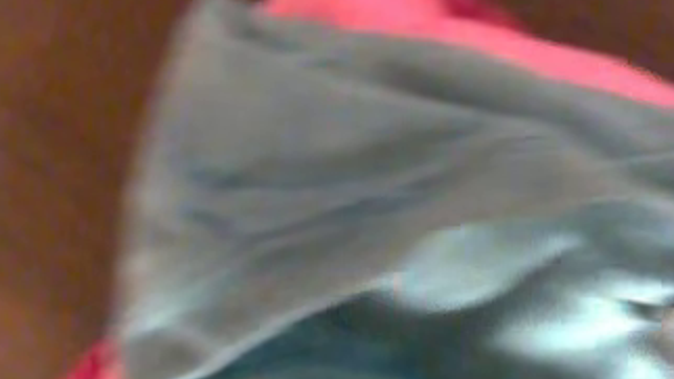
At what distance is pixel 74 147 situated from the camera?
0.249 meters

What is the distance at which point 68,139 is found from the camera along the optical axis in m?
0.249

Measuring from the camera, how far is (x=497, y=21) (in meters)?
0.222

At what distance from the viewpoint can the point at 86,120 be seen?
0.248 metres

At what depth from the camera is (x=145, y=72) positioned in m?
0.245

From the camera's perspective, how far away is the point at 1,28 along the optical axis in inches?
9.91

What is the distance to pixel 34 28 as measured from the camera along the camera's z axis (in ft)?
0.821

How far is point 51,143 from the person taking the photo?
25.0 centimetres
